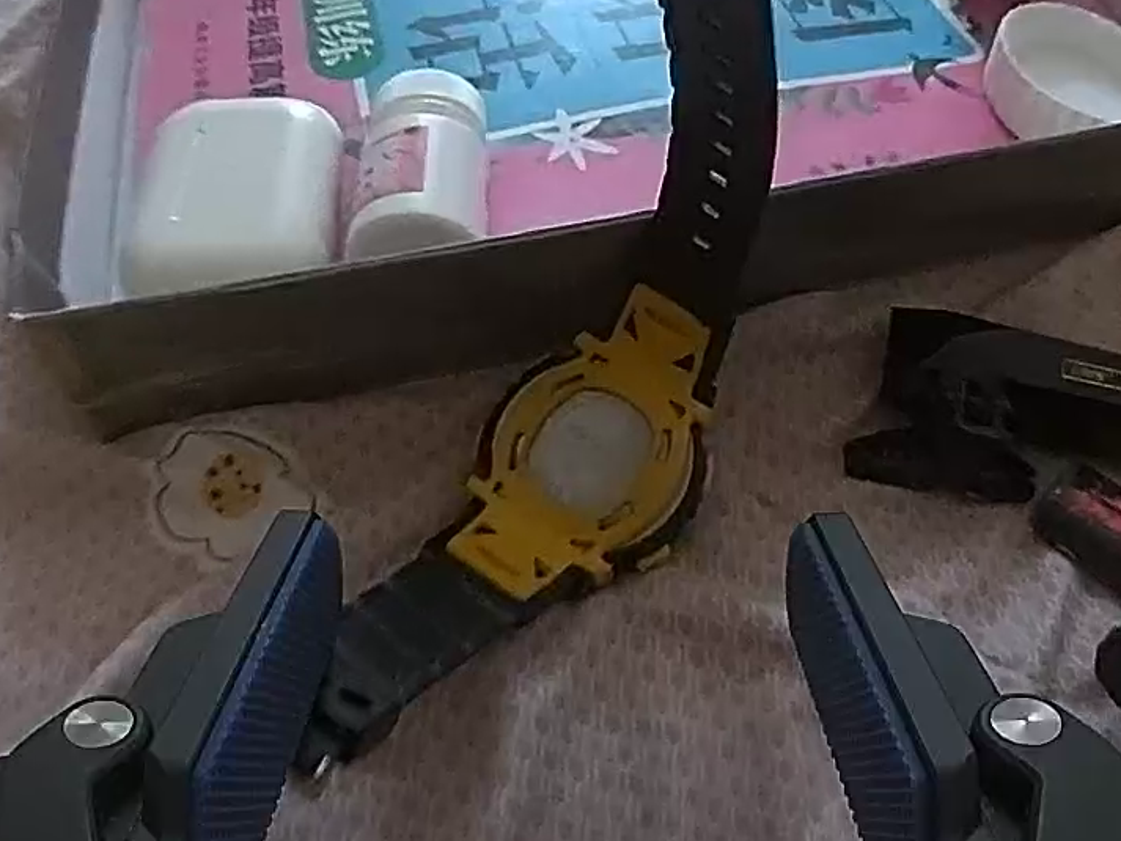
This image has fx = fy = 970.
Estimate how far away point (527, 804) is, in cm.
13.9
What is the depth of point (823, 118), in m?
0.231
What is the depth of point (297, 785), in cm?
13.8
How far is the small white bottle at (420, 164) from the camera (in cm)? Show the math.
True size ≈ 2.5 cm
Opposite edges: (360, 164), (488, 164)
Size in the image = 488 - 360 = 128 px
Distance from the camera = focal length × true size / size in the image = 970 × 2.5 / 128 = 18.9 cm
